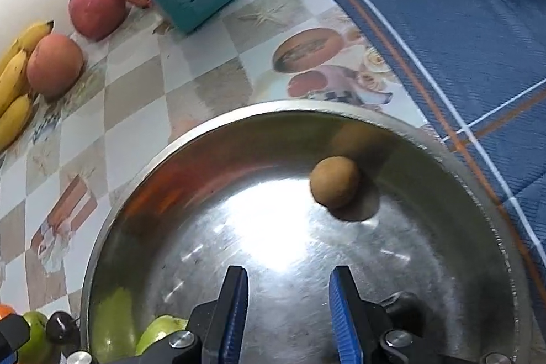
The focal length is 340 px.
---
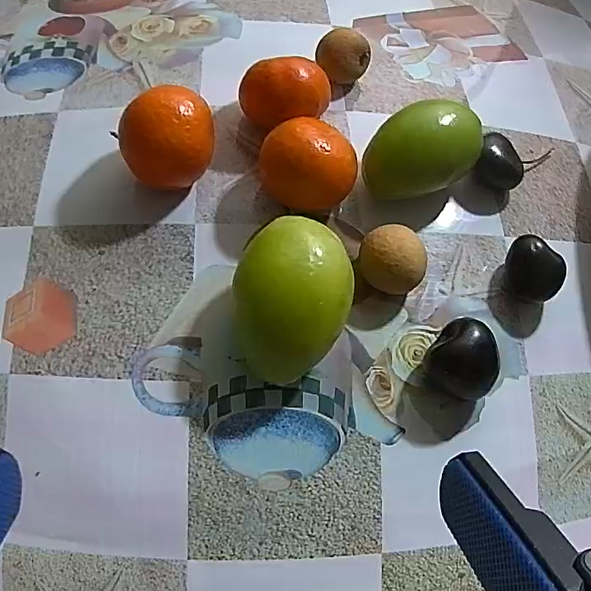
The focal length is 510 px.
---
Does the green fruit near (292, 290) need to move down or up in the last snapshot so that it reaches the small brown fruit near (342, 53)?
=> up
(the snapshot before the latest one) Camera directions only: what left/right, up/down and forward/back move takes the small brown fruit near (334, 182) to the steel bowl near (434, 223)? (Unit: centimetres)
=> right 4.9 cm, down 2.0 cm and back 1.1 cm
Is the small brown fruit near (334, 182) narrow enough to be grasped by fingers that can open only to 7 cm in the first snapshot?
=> yes
